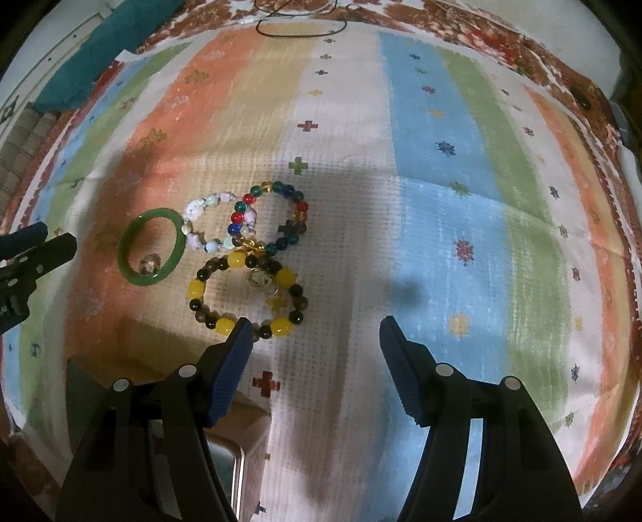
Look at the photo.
- What distance is there between the surface at (489, 416) and the surface at (189, 361), in mm? Return JSON.
- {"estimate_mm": 182}
- What distance is there between the surface at (238, 304) and the surface at (442, 88), in mm? Return JSON.
- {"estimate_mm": 364}
- What distance is there between the surface at (285, 152) and the surface at (330, 336), in mm? Return JSON.
- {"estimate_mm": 158}
- I want to know how far the surface at (442, 88) is from the camera. (Unit: mm) Return JSON.
- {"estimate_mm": 247}
- is the surface at (422, 342) closer than 300 mm to the camera
Return JSON.
- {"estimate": true}
- How far away from the viewer does the surface at (330, 336) sit, in mm? Return JSON.
- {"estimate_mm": 160}
